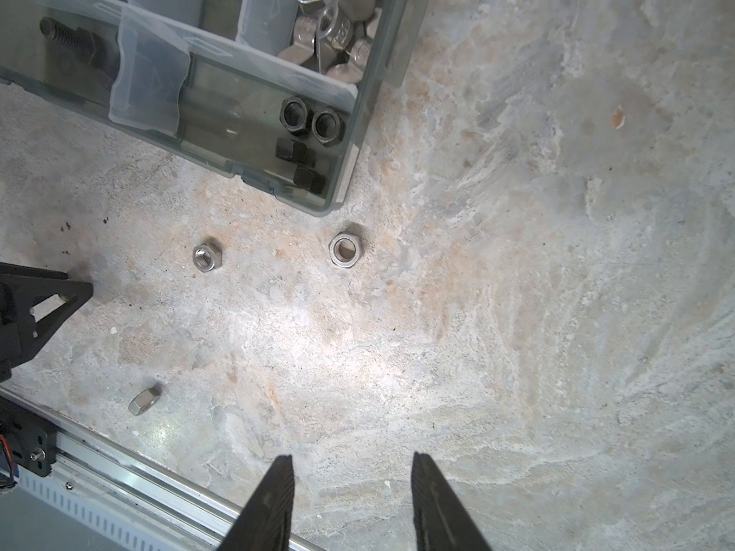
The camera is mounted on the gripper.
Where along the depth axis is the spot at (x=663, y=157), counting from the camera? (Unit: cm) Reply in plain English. The spot at (x=663, y=157) sits 20 cm from the camera.
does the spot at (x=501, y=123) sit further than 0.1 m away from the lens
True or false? true
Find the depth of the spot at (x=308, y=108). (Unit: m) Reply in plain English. The spot at (x=308, y=108) appears at a camera distance of 0.22 m.
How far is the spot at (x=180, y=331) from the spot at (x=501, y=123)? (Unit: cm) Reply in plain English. The spot at (x=501, y=123) lies at a distance from the spot at (x=180, y=331) of about 31 cm.
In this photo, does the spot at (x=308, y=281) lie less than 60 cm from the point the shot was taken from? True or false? true
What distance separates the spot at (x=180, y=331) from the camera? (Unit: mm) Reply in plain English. From where the picture was taken, the spot at (x=180, y=331) is about 285 mm away.
